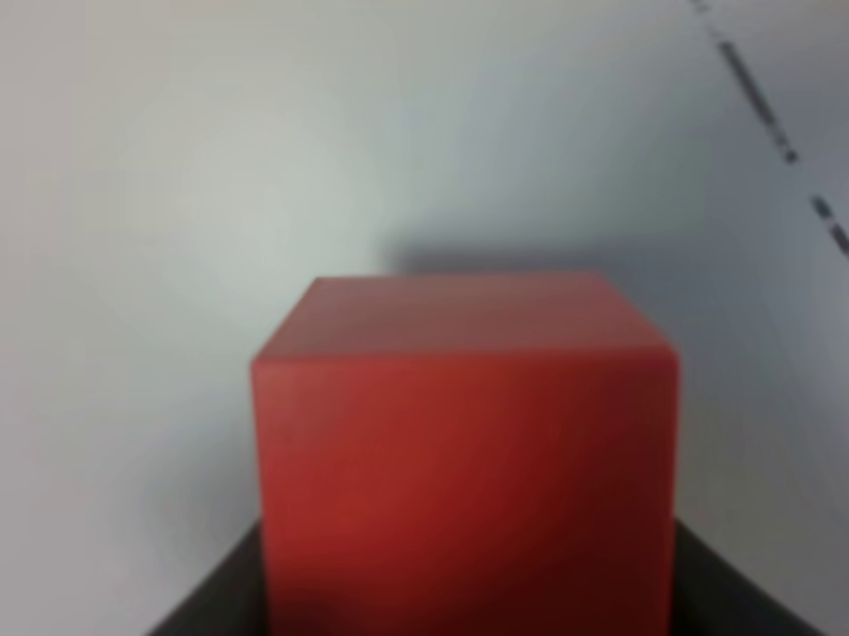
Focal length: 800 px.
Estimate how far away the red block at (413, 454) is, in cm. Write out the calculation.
True span ≈ 4.3 cm
Opposite edges: (259, 454), (674, 454)
Apparent span = 674 − 259 = 415 px
Depth = focal length × true span / apparent span = 800 × 4.3 / 415 = 8.3 cm
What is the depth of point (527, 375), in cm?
8.2
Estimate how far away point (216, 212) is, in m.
0.142
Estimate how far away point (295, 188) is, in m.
0.141
